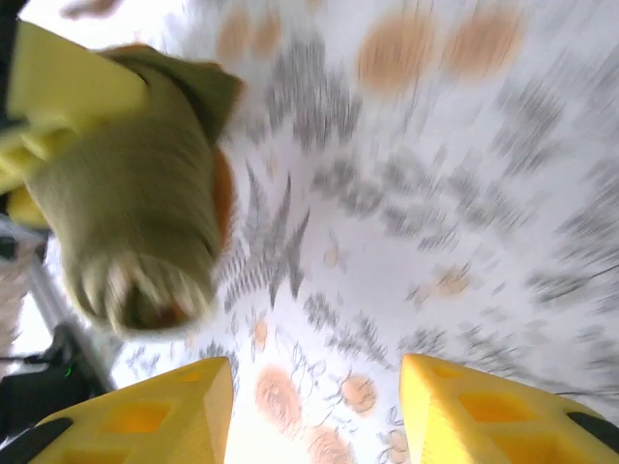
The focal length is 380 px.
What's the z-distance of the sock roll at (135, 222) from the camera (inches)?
4.0 inches
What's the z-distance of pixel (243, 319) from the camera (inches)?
9.4 inches
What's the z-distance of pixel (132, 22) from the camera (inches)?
15.6 inches
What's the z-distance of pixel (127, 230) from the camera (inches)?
3.9 inches
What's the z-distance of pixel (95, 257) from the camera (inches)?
4.0 inches
